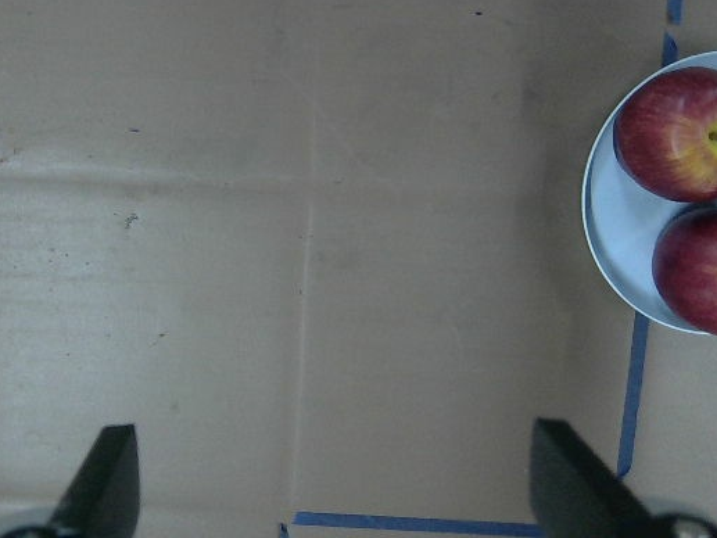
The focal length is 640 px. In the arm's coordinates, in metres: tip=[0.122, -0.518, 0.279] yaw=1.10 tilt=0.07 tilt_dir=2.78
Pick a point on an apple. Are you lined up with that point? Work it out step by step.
Apple: at (670, 122)
Where the gripper would land: (307, 278)
Error right in the picture ≈ 0.200 m
Error up in the picture ≈ 0.094 m
Picture right, in the arm's axes = (cos(yaw), sin(yaw)) = (cos(1.10), sin(1.10)) = (0.454, 0.891)
Picture up, in the arm's axes = (-sin(yaw), cos(yaw)) = (-0.891, 0.454)
Move = error right * picture right + error up * picture up = 0.200 * (0.454, 0.891) + 0.094 * (-0.891, 0.454) = (0.007, 0.221) m
Goal = tip + move = (0.122, -0.518) + (0.007, 0.221) = (0.129, -0.297) m
Length of the move = sqrt(0.007^2 + 0.221^2) = 0.221 m
Lined up (within 0.02 m)? 0.221 >= 0.02, so no
